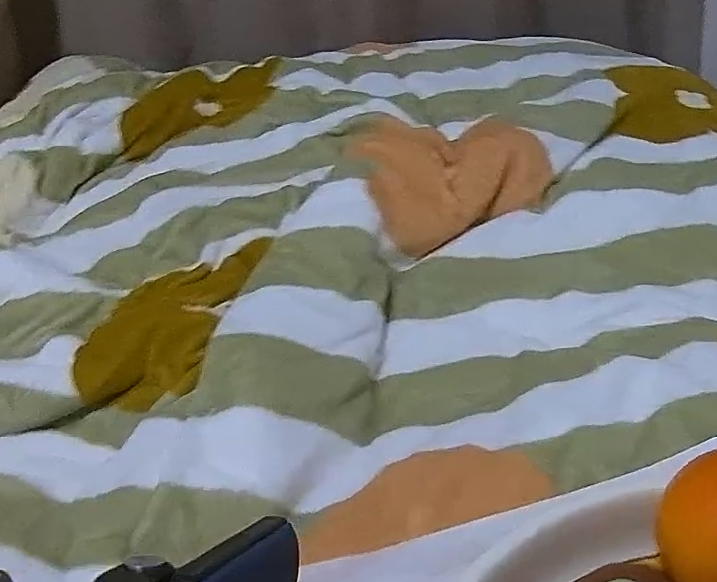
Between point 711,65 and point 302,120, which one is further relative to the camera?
point 711,65

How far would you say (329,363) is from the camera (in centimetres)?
58.5

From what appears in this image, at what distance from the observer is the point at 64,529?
1.699 feet

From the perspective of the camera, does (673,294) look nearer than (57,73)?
Yes

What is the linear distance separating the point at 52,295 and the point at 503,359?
1.453 feet

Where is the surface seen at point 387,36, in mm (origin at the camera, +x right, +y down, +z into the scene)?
(36, -446, 1258)

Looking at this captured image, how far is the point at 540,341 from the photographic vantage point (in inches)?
24.57

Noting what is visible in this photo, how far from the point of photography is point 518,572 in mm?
237

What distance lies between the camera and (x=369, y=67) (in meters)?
1.065

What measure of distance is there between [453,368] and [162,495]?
263mm

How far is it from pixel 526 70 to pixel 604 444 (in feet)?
2.261

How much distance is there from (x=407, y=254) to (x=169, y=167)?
354mm

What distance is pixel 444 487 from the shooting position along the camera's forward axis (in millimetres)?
482

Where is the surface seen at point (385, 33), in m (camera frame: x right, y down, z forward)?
(0.033, -0.451, 1.254)

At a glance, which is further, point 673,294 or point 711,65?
point 711,65

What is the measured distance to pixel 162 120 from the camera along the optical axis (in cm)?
98.2

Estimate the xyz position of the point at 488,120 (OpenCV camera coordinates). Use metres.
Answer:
(0.149, -0.206, 0.866)

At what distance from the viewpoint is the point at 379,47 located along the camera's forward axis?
113.9 centimetres

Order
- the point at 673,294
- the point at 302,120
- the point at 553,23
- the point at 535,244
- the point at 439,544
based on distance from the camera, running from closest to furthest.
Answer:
1. the point at 439,544
2. the point at 673,294
3. the point at 535,244
4. the point at 302,120
5. the point at 553,23

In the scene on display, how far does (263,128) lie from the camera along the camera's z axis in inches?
37.10

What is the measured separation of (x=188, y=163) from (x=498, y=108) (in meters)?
0.387

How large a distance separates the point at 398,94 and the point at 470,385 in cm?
50.9

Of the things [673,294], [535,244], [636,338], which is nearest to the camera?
[636,338]
